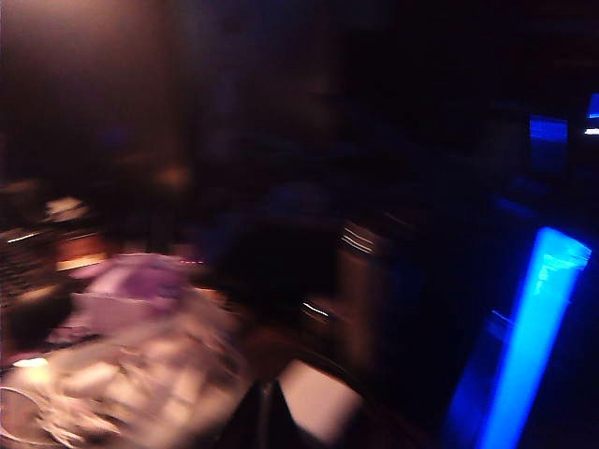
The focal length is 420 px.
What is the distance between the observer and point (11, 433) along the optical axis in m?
0.389

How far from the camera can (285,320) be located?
2.161ft

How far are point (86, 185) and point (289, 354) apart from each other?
0.658m

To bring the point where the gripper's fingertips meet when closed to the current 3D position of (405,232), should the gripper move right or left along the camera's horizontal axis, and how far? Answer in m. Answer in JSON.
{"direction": "right", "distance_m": 0.121}

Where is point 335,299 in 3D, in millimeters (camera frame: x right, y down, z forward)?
(42, 106, 587)

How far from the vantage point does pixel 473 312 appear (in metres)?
0.682

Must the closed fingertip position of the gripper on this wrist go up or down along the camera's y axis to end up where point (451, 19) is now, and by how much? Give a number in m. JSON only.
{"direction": "up", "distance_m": 0.363}

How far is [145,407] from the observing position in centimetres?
42.4

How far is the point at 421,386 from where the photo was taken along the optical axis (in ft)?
1.791

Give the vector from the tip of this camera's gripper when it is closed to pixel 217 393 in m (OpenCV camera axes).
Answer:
(-0.085, 0.146, 0.364)

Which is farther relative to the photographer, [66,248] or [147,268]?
[66,248]

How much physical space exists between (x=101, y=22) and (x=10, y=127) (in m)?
0.368

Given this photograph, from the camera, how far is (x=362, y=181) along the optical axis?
870 mm

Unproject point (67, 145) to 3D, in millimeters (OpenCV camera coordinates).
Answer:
(-500, -164, 902)

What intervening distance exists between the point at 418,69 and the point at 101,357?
64.6 centimetres

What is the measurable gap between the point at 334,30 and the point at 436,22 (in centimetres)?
17.9

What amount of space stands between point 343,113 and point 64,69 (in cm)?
54.7

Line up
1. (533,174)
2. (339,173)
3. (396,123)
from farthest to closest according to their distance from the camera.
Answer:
(339,173) > (396,123) > (533,174)

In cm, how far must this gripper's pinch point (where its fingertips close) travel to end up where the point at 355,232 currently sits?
39.9

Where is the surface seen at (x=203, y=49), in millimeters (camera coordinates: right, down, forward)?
(-193, -332, 815)

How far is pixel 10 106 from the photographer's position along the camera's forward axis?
0.901m

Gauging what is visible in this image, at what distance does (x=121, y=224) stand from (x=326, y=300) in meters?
0.543

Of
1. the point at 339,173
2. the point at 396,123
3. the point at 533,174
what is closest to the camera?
the point at 533,174

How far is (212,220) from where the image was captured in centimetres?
90.1

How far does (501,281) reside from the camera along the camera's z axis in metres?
0.715

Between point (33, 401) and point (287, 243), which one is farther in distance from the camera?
point (287, 243)
